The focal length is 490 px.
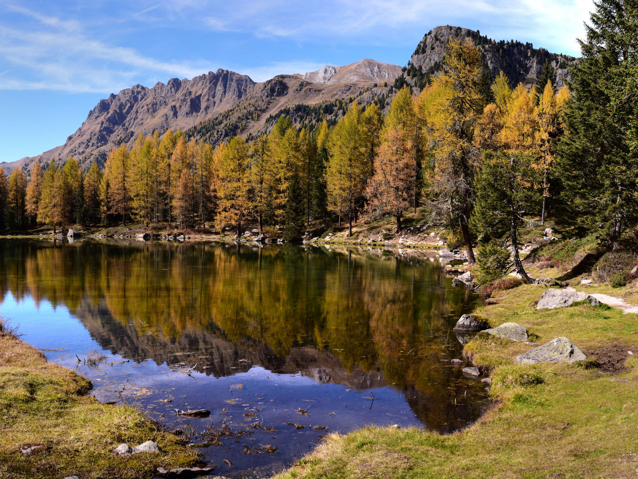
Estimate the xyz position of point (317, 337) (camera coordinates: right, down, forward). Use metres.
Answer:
(-0.08, 4.19, 21.04)

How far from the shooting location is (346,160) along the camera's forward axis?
247ft

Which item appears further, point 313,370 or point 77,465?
point 313,370

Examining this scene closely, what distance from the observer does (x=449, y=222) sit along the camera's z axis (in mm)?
39786

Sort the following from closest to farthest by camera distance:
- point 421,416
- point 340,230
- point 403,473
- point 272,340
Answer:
point 403,473 → point 421,416 → point 272,340 → point 340,230

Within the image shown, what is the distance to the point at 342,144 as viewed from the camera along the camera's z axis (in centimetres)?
7721

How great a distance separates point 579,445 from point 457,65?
3186cm

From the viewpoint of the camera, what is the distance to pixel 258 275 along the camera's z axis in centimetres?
3980

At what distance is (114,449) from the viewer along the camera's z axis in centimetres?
961

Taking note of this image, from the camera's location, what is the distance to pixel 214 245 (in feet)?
234

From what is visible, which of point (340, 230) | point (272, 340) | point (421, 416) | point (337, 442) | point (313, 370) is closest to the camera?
point (337, 442)

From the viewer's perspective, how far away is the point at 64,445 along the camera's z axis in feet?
31.1

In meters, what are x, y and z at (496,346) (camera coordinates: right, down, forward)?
(6.41, 3.88, 18.20)

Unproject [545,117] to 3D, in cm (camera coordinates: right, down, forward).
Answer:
(2290, -1237, 5105)

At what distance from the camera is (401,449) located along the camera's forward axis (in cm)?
965

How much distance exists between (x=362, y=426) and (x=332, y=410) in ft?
4.40

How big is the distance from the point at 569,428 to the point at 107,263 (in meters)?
45.2

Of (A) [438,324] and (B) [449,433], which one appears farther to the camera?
(A) [438,324]

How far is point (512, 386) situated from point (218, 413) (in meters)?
8.17

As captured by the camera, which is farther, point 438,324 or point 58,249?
point 58,249

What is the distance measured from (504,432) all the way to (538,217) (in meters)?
51.5

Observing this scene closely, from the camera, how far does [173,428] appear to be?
11397mm

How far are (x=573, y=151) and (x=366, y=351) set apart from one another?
23362 mm
